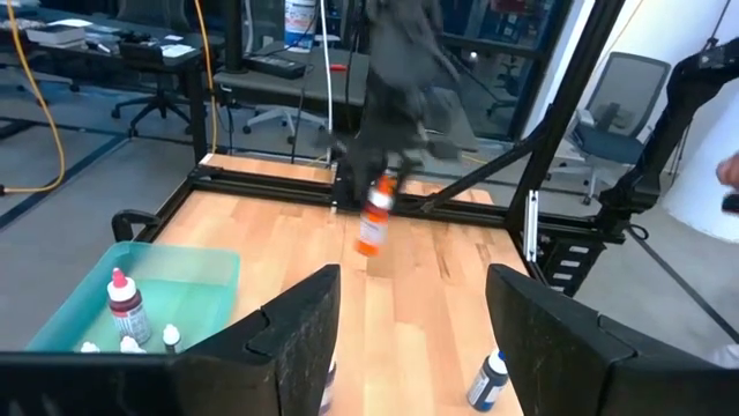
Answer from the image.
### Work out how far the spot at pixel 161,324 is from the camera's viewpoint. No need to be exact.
53 centimetres

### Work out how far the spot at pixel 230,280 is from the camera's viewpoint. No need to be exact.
56 centimetres

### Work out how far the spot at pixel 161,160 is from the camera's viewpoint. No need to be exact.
252 centimetres

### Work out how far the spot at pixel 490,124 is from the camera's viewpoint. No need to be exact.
386 centimetres

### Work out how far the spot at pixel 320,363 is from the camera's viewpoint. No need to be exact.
8 centimetres

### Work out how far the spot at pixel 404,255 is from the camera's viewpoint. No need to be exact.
74 centimetres

